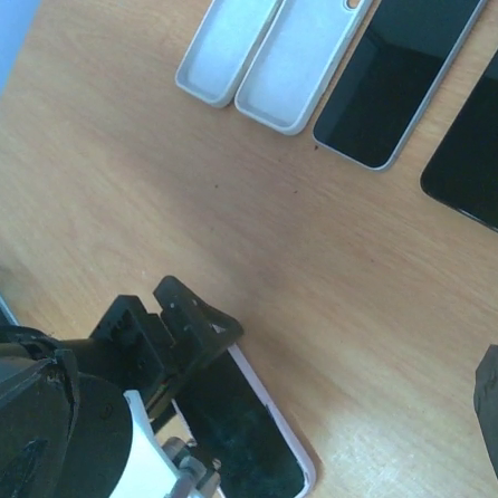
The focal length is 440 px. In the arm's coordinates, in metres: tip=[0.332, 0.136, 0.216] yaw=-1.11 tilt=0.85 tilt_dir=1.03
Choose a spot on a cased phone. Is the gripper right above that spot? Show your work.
Cased phone: pixel (252, 430)
Going straight down, the gripper lands at: (451, 350)
Offset right in the image ≈ -0.141 m
Offset up in the image ≈ -0.059 m
Image right, in the arm's axes = (cos(yaw), sin(yaw)) = (cos(-1.11), sin(-1.11)) = (0.445, -0.896)
Image up, in the arm's axes = (-sin(yaw), cos(yaw)) = (0.896, 0.445)
Move = offset right × image right + offset up × image up = -0.141 × (0.445, -0.896) + (-0.059) × (0.896, 0.445) = (-0.116, 0.100) m
Goal = tip + move = (0.332, 0.136) + (-0.116, 0.100) = (0.216, 0.236) m
Length of the move = √((-0.116)² + 0.100²) = 0.153 m
Lined up (within 0.02 m)? 0.153 ≥ 0.02, so no
